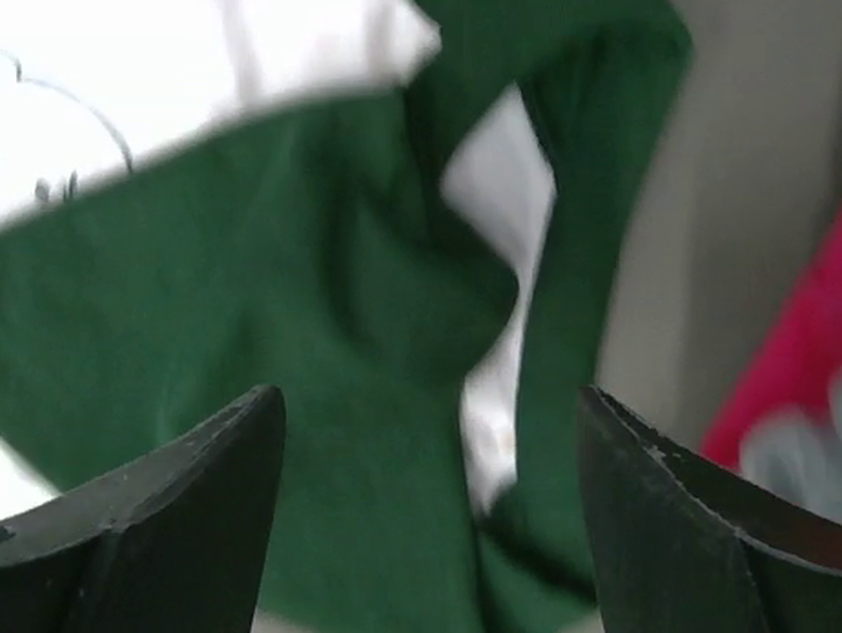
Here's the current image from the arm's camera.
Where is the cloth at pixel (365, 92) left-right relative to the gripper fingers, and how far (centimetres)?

2.1cm to the left

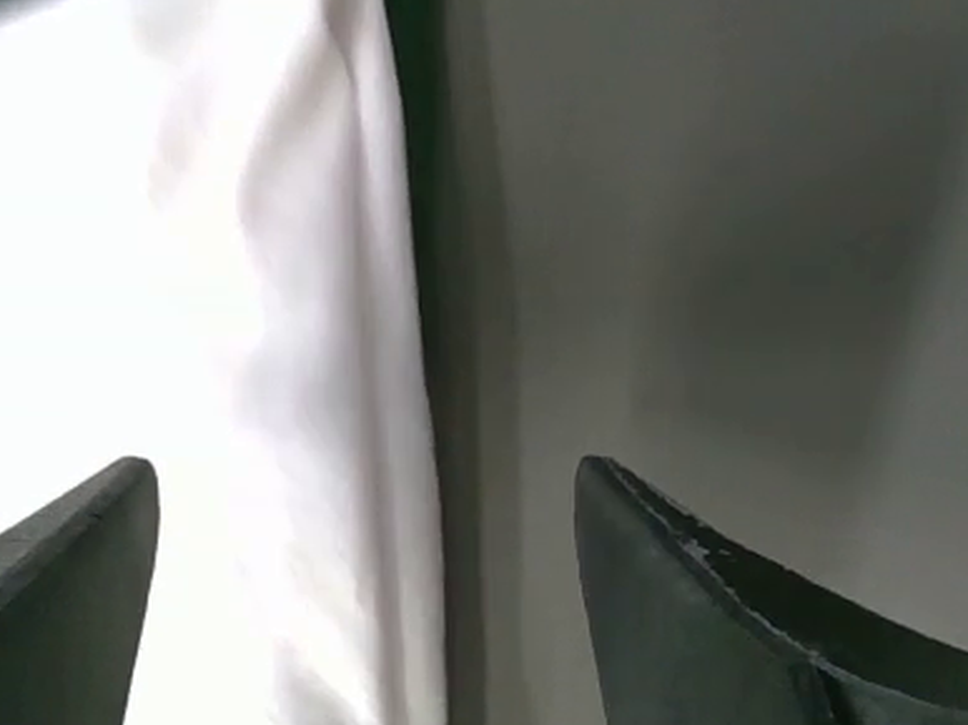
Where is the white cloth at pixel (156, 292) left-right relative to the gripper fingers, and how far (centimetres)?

3.8cm to the left

